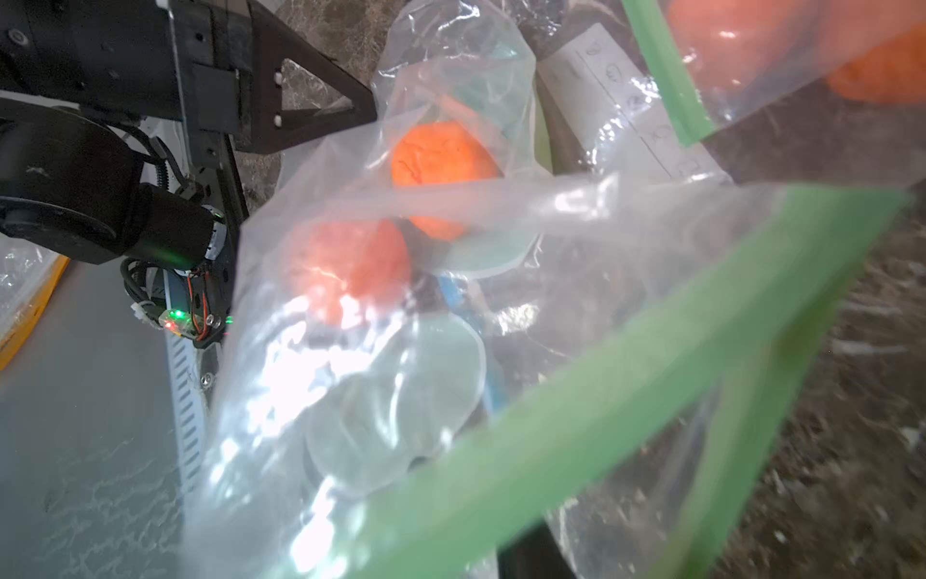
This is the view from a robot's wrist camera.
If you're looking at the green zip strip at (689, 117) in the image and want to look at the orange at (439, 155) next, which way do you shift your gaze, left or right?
Left.
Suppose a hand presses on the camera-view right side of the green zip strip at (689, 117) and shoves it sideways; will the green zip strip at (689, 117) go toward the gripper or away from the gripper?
Toward the gripper.
